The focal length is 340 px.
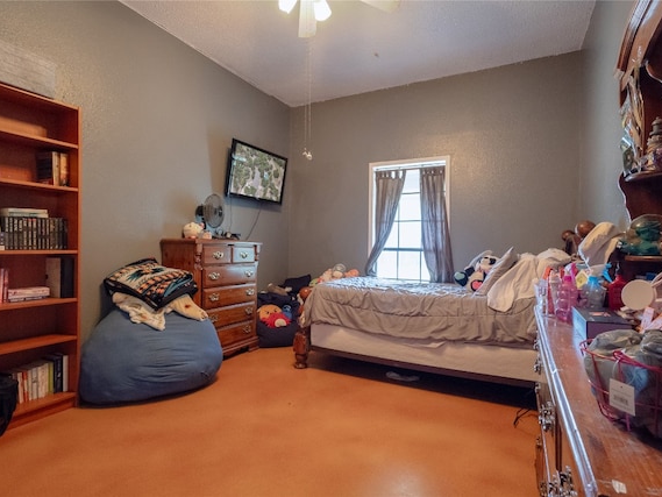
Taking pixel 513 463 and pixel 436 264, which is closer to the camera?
pixel 513 463

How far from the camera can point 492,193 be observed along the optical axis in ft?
12.0

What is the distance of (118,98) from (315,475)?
9.80ft

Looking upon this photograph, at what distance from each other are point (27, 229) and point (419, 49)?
3475mm

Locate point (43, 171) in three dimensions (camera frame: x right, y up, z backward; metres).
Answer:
(-1.89, 0.50, -2.28)

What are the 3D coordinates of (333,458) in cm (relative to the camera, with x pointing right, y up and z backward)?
(1, -106, -175)

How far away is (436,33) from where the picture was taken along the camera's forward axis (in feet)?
10.0

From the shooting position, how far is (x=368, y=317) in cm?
278

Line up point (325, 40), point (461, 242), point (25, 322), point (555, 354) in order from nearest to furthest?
1. point (555, 354)
2. point (25, 322)
3. point (325, 40)
4. point (461, 242)

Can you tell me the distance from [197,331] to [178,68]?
95.4 inches

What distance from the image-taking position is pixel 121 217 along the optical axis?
278 centimetres

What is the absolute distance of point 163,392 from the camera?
234cm

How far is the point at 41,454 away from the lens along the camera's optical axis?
5.71ft

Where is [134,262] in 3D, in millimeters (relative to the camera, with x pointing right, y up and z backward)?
(-1613, -115, -2843)

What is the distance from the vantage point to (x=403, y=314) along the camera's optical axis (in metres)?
2.65

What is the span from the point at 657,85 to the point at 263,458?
2.24m

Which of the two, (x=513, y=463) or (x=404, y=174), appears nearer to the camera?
(x=513, y=463)

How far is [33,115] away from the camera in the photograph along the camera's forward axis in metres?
2.29

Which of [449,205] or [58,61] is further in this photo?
[449,205]

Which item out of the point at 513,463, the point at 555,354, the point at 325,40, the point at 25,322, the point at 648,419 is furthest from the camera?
the point at 325,40

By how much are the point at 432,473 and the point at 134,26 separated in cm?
377

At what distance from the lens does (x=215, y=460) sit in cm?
172

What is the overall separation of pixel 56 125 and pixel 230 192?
160 centimetres
